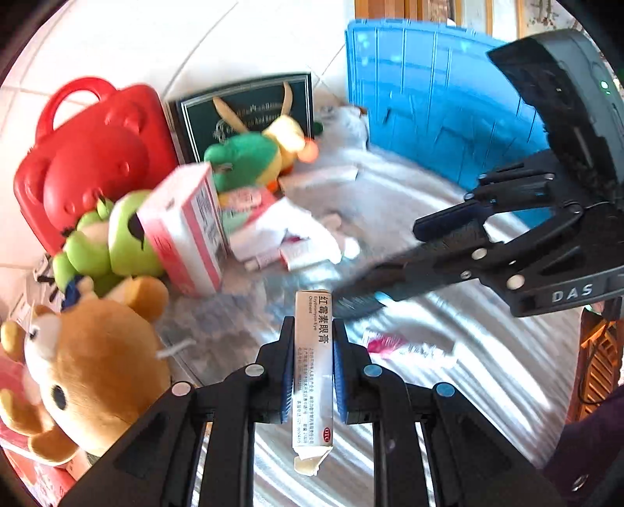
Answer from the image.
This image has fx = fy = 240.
### Determine the distance from the dark framed plaque seen at (250,113) to the ointment box seen at (313,362).
roughly 44.2 centimetres

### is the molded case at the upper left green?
no, it's red

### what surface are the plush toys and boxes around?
A shiny silver-grey covered surface, with pale floor tiles behind it.

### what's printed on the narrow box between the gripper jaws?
Chinese characters and small text

